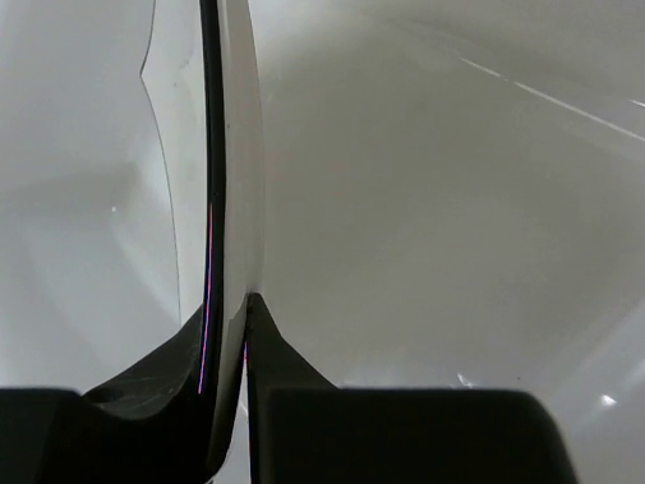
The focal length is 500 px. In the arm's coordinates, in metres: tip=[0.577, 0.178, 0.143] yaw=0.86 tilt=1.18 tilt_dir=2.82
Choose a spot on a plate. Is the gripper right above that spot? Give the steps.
Plate: at (225, 128)
Spot straight below the gripper: (401, 309)
Offset right in the picture ≈ 0.034 m, ignoring height (the point only appears left of the landing spot because of the viewpoint)
Offset up in the picture ≈ 0.034 m
Picture right, in the arm's axes = (cos(yaw), sin(yaw)) = (cos(0.86), sin(0.86)) = (0.652, 0.758)
Picture up, in the arm's axes = (-sin(yaw), cos(yaw)) = (-0.758, 0.652)
Move = offset right * picture right + offset up * picture up = 0.034 * (0.652, 0.758) + 0.034 * (-0.758, 0.652) = (-0.004, 0.048) m
New position = tip + move = (0.577, 0.178) + (-0.004, 0.048) = (0.573, 0.226) m
Distance to move = sqrt((-0.004)^2 + 0.048^2) = 0.048 m
Lined up (within 0.02 m)? 0.048 >= 0.02, so no
